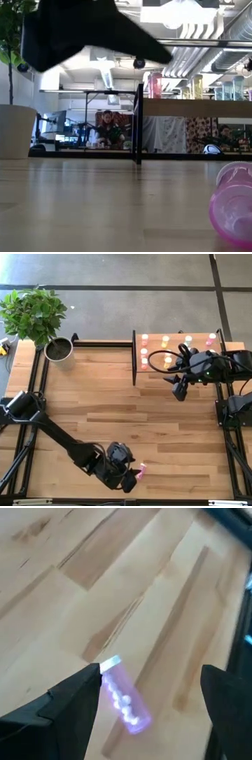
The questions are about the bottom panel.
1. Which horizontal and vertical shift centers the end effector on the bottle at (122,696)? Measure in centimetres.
2.0 cm to the left and 5.7 cm down
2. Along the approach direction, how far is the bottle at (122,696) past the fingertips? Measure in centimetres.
About 6.5 cm
